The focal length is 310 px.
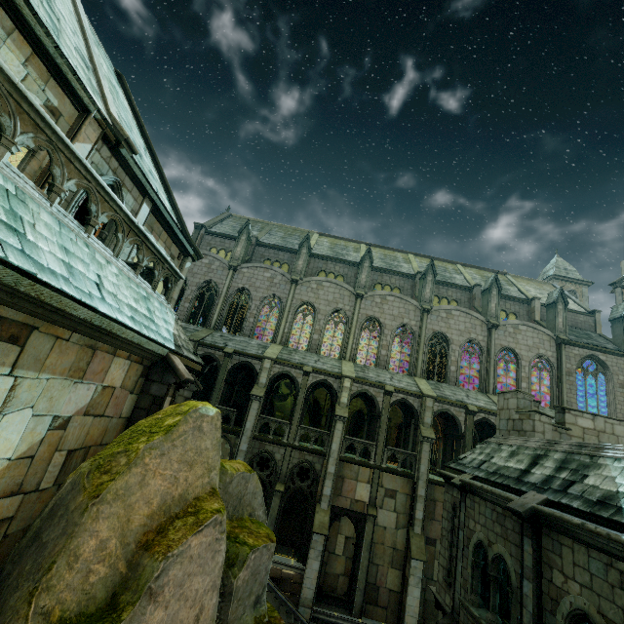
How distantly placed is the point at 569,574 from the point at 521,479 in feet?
8.95

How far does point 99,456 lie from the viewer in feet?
16.9

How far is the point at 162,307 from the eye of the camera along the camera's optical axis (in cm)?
923

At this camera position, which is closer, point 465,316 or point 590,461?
point 590,461

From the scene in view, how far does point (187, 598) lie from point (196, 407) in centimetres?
288

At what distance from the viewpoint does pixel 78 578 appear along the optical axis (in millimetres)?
3885

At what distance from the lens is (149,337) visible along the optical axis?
7672 mm

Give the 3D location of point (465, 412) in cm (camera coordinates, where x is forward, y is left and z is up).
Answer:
(2261, -1113, -731)

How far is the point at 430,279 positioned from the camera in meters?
29.0

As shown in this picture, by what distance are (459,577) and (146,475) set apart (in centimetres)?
1134

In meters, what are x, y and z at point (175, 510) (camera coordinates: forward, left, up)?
(5.12, 2.25, -3.26)

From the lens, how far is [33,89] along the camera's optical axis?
6930 mm

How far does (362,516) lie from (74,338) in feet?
67.6

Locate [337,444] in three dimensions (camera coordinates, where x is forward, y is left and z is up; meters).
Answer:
(21.03, -1.74, -8.91)

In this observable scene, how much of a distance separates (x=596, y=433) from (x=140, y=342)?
648 inches

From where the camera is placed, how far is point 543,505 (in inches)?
304

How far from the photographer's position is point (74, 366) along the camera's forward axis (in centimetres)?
557

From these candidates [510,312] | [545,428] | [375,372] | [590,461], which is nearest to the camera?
[590,461]

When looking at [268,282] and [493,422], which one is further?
[268,282]

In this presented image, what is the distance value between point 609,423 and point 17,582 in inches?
700

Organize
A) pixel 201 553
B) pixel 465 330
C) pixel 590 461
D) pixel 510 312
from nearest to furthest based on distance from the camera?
1. pixel 201 553
2. pixel 590 461
3. pixel 465 330
4. pixel 510 312

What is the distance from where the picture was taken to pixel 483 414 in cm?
2273

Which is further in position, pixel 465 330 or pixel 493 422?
pixel 465 330
